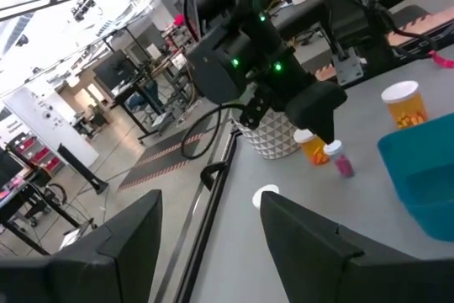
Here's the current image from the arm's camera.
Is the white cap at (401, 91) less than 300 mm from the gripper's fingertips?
No.
